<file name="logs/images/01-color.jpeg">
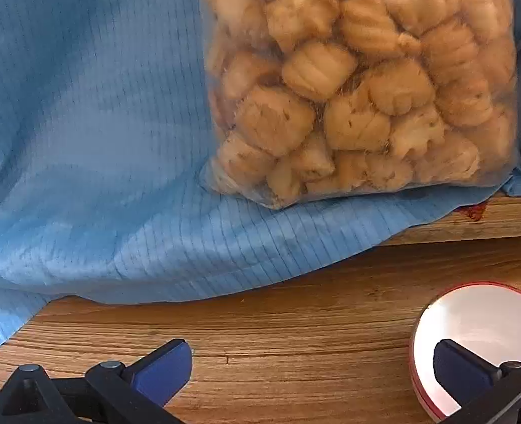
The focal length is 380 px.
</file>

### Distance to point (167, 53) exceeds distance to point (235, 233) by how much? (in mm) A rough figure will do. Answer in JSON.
{"value_mm": 34}

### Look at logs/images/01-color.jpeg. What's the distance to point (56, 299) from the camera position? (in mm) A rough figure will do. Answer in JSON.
{"value_mm": 277}

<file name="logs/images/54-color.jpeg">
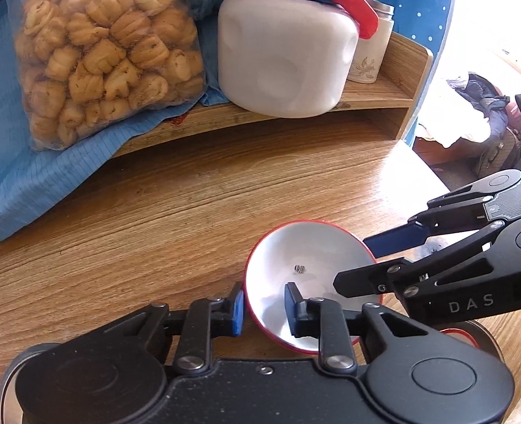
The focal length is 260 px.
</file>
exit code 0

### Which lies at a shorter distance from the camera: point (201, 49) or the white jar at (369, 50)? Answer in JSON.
{"value": "point (201, 49)"}

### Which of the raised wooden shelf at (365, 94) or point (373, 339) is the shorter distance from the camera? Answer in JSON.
{"value": "point (373, 339)"}

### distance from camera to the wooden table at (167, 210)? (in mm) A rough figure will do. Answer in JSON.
{"value_mm": 225}

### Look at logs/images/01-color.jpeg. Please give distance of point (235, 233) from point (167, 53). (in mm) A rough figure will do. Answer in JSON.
{"value_mm": 129}

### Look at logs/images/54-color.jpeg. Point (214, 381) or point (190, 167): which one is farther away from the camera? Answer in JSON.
{"value": "point (190, 167)"}

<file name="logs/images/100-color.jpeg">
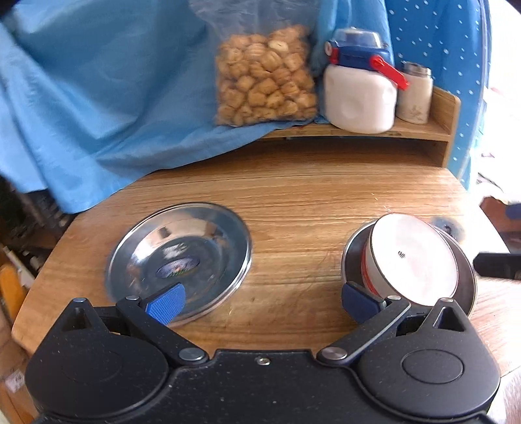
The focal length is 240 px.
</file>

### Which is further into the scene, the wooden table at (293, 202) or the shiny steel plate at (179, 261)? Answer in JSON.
{"value": "wooden table"}

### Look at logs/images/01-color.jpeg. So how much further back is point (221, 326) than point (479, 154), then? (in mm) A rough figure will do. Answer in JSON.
{"value_mm": 76}

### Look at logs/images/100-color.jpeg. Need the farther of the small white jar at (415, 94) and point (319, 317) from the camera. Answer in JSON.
{"value": "small white jar at (415, 94)"}

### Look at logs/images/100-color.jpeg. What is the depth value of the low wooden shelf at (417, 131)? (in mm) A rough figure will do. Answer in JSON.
{"value_mm": 340}

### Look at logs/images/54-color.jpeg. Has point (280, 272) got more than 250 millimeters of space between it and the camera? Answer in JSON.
{"value": false}

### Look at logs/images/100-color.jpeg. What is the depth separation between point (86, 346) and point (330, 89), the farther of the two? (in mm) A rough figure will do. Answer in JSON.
{"value_mm": 266}

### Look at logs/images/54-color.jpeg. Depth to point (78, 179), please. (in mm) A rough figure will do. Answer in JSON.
{"value_mm": 173}

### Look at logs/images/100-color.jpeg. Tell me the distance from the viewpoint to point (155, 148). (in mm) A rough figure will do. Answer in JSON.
{"value_mm": 388}

